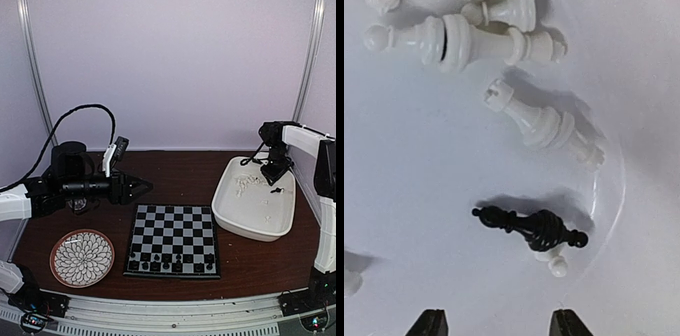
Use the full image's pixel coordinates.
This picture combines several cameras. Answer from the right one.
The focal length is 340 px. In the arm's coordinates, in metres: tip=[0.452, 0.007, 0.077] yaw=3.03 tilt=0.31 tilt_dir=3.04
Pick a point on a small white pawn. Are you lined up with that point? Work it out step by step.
Small white pawn: pixel (555, 265)
Going straight down, the gripper lands at: (455, 219)
Offset right in the picture ≈ 0.050 m
Offset up in the picture ≈ -0.040 m
Picture right, in the arm's axes = (cos(yaw), sin(yaw)) = (cos(3.03), sin(3.03)) = (-0.994, 0.111)
Picture up, in the arm's axes = (-sin(yaw), cos(yaw)) = (-0.111, -0.994)
Move = offset right × picture right + offset up × picture up = 0.050 × (-0.994, 0.111) + (-0.040) × (-0.111, -0.994) = (-0.045, 0.045) m
Target = tip + move = (0.452, 0.007) + (-0.045, 0.045) = (0.407, 0.052) m
Distance to move = √((-0.045)² + 0.045²) = 0.064 m
Lined up (within 0.02 m)? 0.064 ≥ 0.02, so no
